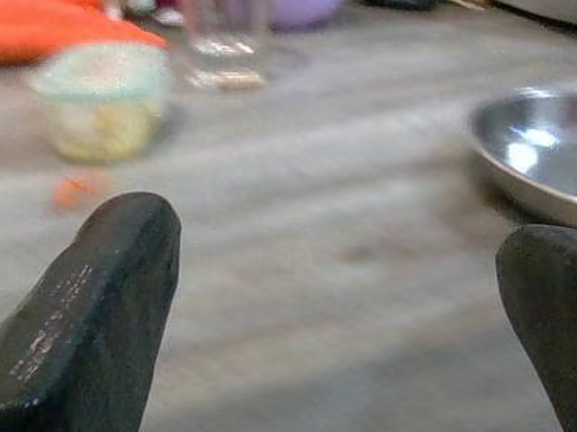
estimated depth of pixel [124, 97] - 30.8 cm
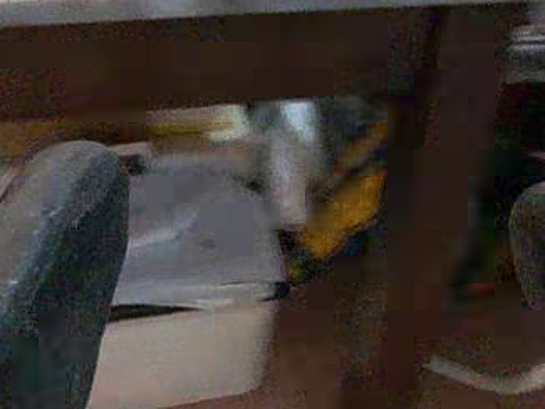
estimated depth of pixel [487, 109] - 51.6 cm
